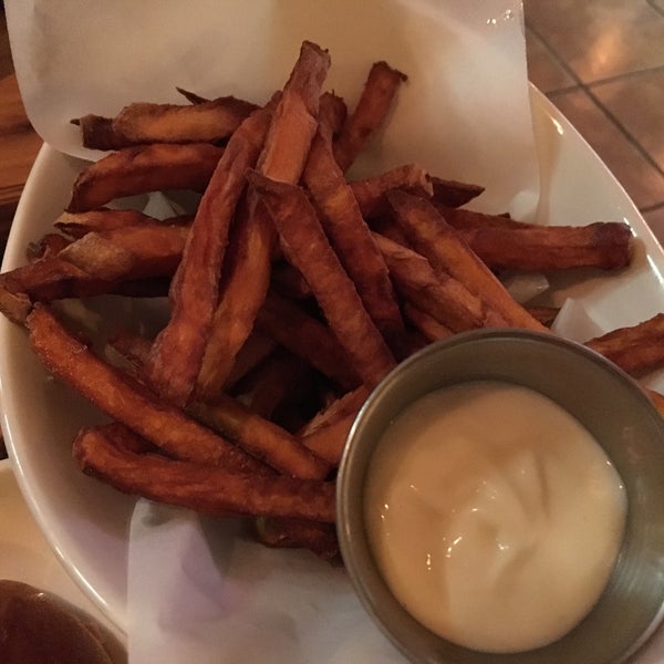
measured depth of the spot at 297,311	11.1 inches.
camera depth of the fried food at 258,220	10.5 inches.
distance the spot at 39,393 to the creamy dipping sauce at 493,516	4.0 inches.
measured depth of the creamy dipping sauce at 493,516	10.2 inches.
the spot at 1,286 depth	10.6 inches.
estimated depth of the spot at 116,132	11.1 inches.
depth to the spot at 39,393	11.1 inches.
